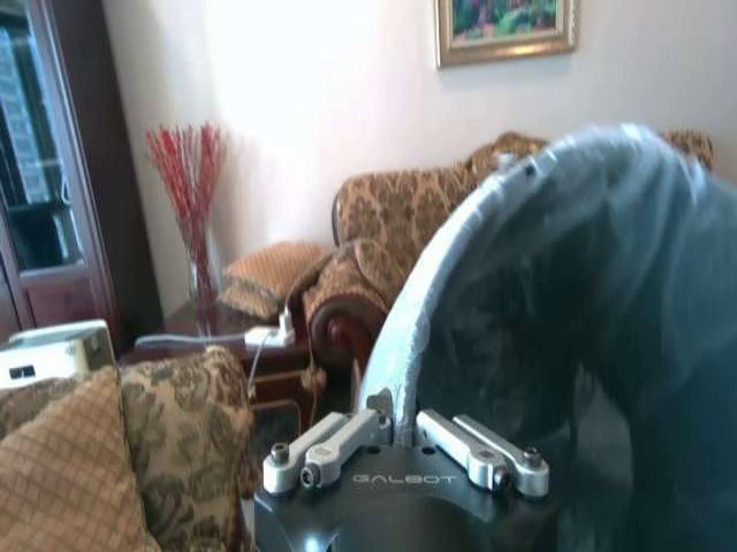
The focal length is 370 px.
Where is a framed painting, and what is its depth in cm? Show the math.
Pixel: (479, 31)
Opposite edges: (437, 33), (577, 33)
Apparent span = 577 - 437 = 140 px
Real span ≈ 80.6 cm
Distance from the camera = focal length · real span / apparent span = 370 · 80.6 / 140 = 213.0 cm
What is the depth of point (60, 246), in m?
1.812
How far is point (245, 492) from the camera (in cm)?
105.1
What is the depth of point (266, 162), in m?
2.155
